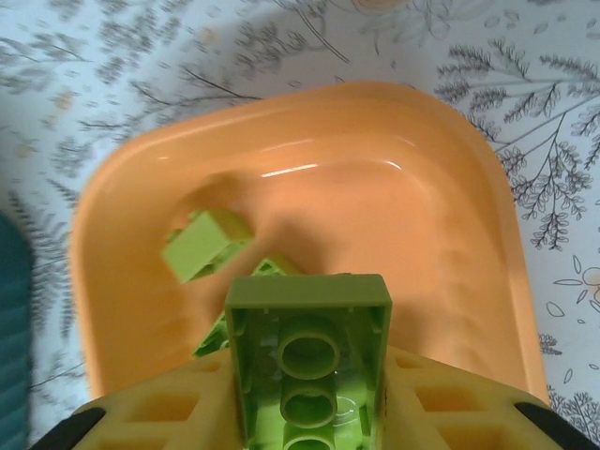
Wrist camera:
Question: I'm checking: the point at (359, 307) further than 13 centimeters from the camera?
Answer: No.

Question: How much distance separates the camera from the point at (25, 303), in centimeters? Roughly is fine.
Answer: 22

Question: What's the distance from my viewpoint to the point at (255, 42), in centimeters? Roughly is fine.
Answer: 19

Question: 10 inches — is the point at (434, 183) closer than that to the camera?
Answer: Yes.

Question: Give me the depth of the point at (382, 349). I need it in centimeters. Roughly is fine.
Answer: 7

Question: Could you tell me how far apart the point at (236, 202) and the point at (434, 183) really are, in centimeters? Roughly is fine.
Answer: 10

